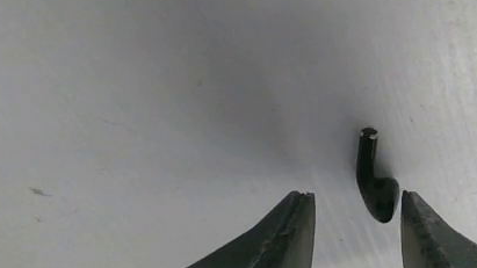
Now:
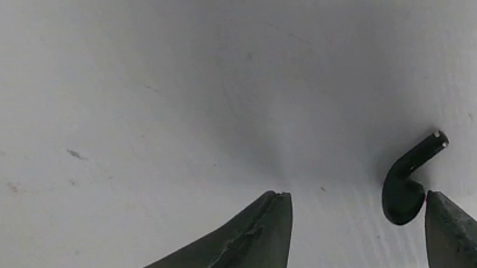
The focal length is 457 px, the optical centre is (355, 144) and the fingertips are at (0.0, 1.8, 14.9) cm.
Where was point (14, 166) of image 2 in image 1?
out of view
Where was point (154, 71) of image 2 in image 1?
[109, 104]
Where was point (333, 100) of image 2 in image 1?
[286, 114]
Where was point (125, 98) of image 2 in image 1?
[83, 132]
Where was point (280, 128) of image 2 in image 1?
[239, 145]
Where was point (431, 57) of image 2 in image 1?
[369, 68]
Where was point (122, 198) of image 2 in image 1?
[90, 230]
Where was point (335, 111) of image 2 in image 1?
[289, 124]
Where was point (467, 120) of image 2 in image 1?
[408, 123]
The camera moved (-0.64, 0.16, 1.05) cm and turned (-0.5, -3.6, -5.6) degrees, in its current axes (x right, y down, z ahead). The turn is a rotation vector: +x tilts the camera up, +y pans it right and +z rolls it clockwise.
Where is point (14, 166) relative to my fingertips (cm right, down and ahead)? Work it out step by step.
In image 1: out of view, so can't triangulate
Depth by eye ≈ 16.6 cm
Right of the camera ≈ -12.6 cm
Down from the camera ≈ 0.8 cm
From the fingertips = (right, down, depth) - fingertips = (-12.6, 0.8, 16.6) - (0.0, 1.8, 14.9) = (-12.6, -1.0, 1.7) cm
Between the fingers? no
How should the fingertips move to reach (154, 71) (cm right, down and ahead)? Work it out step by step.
In image 1: (109, 104)
Lens distortion: small
Corrected for the turn = (109, 104) rotated by (0.5, 3.6, 5.6) degrees = (150, 80)
Disparity in y = 80 - 71 = 9 px, too small to triangulate
Depth by eye ≈ 14.1 cm
Right of the camera = (x - centre x) * depth / focal length = (154 - 355) * 14.1 / 457 = -6.2 cm
Down from the camera = (y - centre y) * depth / focal length = (71 - 144) * 14.1 / 457 = -2.3 cm
From the fingertips = (right, down, depth) - fingertips = (-6.2, -2.3, 14.1) - (0.0, 1.8, 14.9) = (-6.2, -4.1, -0.8) cm
Between the fingers? no
